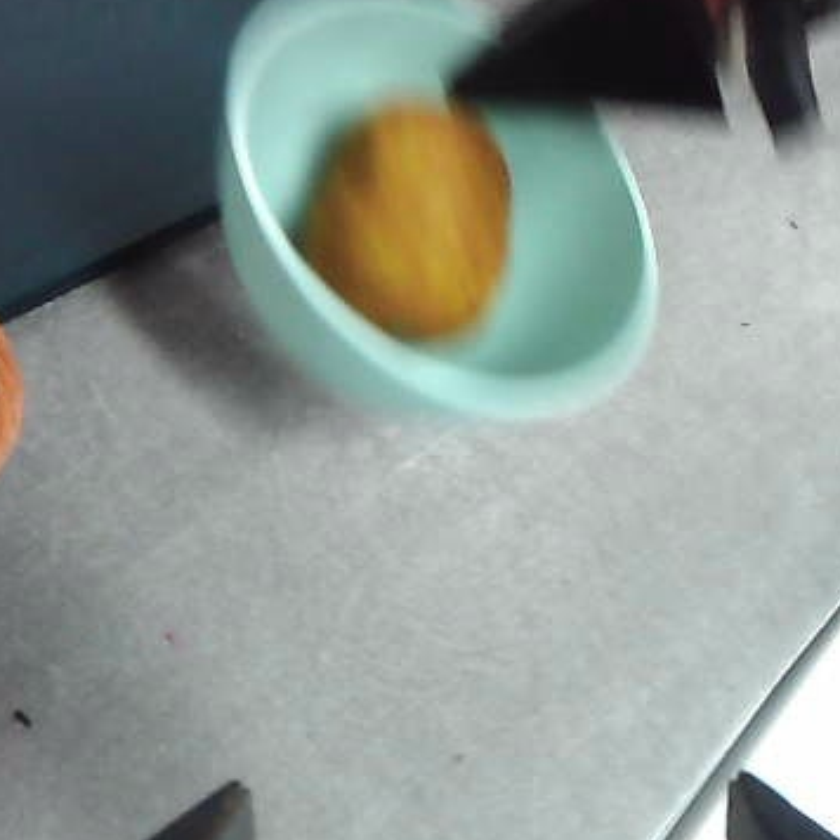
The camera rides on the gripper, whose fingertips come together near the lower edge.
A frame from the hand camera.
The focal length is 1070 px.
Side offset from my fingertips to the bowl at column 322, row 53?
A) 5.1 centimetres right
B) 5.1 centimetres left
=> B
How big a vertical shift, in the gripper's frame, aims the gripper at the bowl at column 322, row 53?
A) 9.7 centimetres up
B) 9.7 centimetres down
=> A
